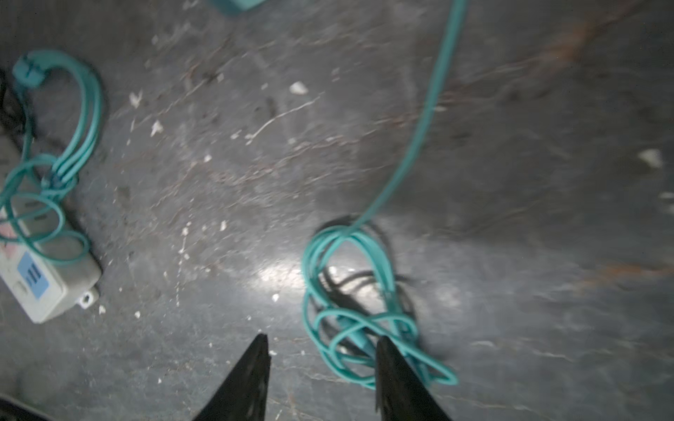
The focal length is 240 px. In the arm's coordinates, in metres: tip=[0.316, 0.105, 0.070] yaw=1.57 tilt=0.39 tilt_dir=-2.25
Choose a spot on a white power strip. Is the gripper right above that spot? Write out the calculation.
White power strip: pixel (47, 287)
Where the gripper would land: (348, 273)
Error right in the image: about -0.258 m
Error up in the image: about -0.036 m
Image right, in the arm's axes = (cos(yaw), sin(yaw)) = (cos(1.57), sin(1.57)) = (0.001, 1.000)
Image up, in the arm's axes = (-sin(yaw), cos(yaw)) = (-1.000, 0.001)
Move = error right * image right + error up * image up = -0.258 * (0.001, 1.000) + (-0.036) * (-1.000, 0.001) = (0.036, -0.258) m
Goal = tip + move = (0.316, 0.105) + (0.036, -0.258) = (0.352, -0.153) m
Distance to move = sqrt(0.036^2 + (-0.258)^2) = 0.260 m
Lined up (within 0.02 m)? 0.260 >= 0.02, so no
